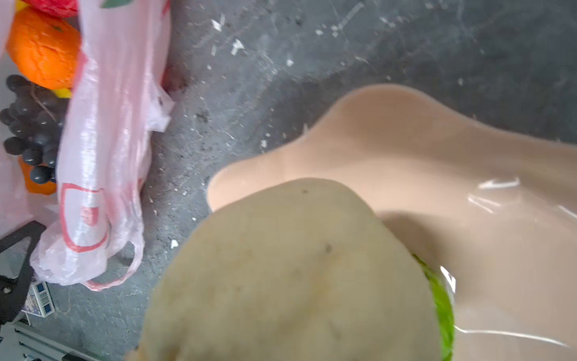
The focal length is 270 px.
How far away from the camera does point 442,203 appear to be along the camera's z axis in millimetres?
166

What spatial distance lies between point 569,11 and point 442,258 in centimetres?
13.3

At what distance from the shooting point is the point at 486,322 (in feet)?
0.585

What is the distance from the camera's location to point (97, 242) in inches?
8.28

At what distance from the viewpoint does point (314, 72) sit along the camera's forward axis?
0.614 ft

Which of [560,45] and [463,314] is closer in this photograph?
[560,45]

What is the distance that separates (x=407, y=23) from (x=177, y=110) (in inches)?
7.61

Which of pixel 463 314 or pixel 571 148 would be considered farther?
pixel 463 314

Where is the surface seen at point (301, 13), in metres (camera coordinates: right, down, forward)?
(0.008, -0.106, 0.182)

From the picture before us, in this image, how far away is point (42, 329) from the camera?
0.501 metres

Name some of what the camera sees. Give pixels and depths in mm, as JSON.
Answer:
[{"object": "plate", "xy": [530, 203], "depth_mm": 154}]

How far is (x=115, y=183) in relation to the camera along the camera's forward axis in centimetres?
20.3

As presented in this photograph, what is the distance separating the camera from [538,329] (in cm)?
17.0

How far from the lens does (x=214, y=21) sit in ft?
0.682

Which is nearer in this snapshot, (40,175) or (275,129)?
(275,129)

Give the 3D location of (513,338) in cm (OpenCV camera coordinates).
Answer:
(13.9, 9.2, 17.6)

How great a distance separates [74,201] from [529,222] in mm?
289

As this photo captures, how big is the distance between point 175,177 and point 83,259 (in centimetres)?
9.8
